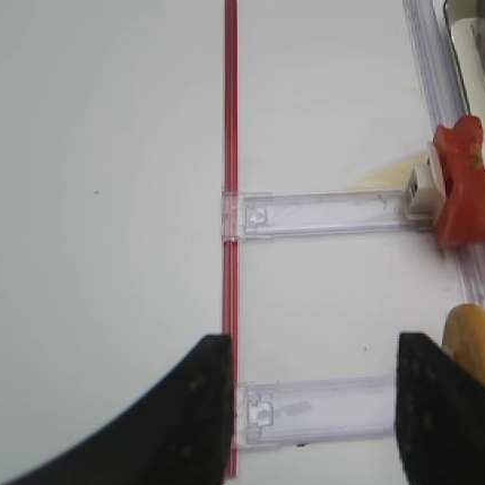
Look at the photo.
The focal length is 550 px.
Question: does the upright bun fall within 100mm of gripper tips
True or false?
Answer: False.

